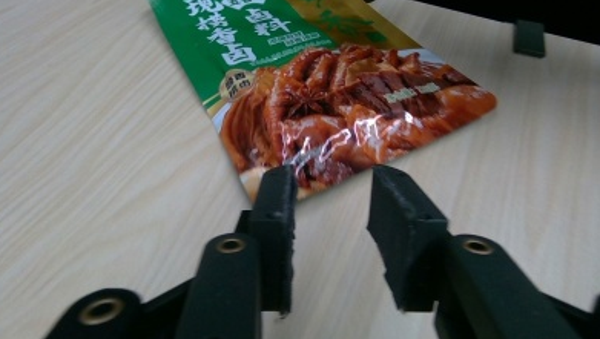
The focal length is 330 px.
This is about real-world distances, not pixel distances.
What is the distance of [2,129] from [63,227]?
90mm

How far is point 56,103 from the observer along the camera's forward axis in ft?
0.696

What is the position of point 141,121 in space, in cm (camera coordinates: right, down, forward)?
(-9.6, -2.9, 20.3)

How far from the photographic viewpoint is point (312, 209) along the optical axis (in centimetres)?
16.8

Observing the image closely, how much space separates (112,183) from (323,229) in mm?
114

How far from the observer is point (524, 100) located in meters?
0.215

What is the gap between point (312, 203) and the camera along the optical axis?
17.0 centimetres

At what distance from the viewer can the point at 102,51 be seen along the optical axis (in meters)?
0.243

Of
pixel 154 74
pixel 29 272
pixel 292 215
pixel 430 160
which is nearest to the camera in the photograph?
pixel 292 215

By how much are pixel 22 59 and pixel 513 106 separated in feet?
1.116

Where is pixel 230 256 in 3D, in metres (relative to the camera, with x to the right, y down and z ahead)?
(-0.014, 0.017, 0.066)

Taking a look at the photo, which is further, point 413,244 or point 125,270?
point 125,270

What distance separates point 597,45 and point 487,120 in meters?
0.171

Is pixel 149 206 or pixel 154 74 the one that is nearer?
pixel 149 206

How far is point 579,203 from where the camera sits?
6.72 inches

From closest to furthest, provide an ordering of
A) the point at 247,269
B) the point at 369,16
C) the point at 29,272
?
1. the point at 247,269
2. the point at 29,272
3. the point at 369,16

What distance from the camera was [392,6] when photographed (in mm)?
280

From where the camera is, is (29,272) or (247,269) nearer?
(247,269)

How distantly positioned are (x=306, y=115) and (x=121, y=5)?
0.688ft

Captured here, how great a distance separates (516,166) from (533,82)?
0.082 m

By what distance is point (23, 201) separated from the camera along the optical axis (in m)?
0.170

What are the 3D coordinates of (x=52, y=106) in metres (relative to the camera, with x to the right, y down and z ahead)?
(-0.157, -0.040, 0.210)

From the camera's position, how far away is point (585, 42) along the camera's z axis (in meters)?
0.254
